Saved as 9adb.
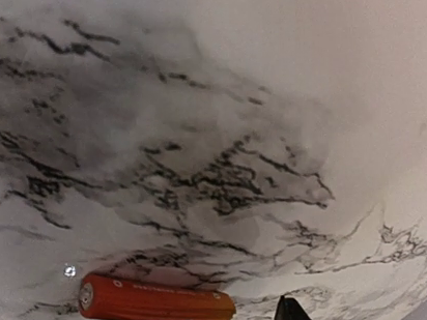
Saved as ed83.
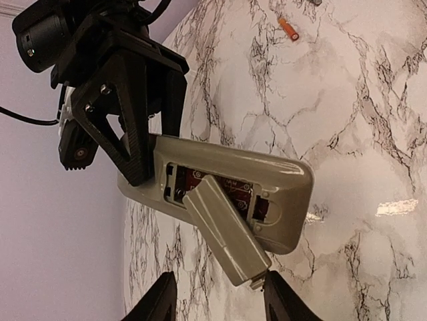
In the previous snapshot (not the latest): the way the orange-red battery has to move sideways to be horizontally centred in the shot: right.
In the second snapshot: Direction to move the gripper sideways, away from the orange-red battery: left.
